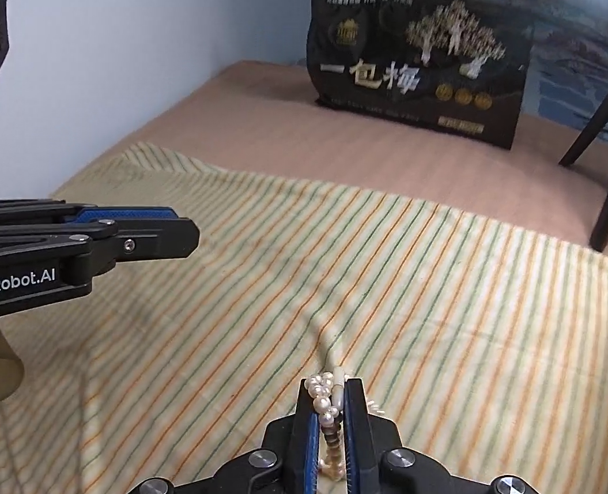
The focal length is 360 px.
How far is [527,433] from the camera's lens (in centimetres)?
12.4

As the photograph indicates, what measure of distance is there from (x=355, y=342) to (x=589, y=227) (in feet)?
0.74

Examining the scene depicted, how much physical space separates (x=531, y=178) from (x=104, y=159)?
0.47 m

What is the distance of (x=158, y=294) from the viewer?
0.22m

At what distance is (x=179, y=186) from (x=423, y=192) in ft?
0.68

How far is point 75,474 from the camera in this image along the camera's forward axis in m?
0.13

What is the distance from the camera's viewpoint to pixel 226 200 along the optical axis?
0.28 meters

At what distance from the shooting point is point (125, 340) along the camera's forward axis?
7.64 inches

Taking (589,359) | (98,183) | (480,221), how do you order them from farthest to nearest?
(98,183)
(480,221)
(589,359)

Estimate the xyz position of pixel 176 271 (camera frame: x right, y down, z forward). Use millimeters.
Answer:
(-86, 14, 228)

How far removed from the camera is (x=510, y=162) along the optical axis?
0.970 ft

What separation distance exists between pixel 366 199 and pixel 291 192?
57 mm

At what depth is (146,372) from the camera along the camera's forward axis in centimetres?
17.7

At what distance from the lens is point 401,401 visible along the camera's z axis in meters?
0.15

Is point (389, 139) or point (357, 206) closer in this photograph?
point (357, 206)

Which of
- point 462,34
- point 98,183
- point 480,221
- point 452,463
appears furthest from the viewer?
point 98,183

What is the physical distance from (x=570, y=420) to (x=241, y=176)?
11.33 inches

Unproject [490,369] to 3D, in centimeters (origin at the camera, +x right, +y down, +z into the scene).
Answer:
(9.4, 5.9, 15.2)

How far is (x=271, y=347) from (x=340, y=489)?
8.2 cm

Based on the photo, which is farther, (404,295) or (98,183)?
(98,183)

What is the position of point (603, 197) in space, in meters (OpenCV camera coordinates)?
(0.285, -0.061, 0.251)

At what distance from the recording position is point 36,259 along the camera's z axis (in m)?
0.08

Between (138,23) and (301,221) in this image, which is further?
(138,23)
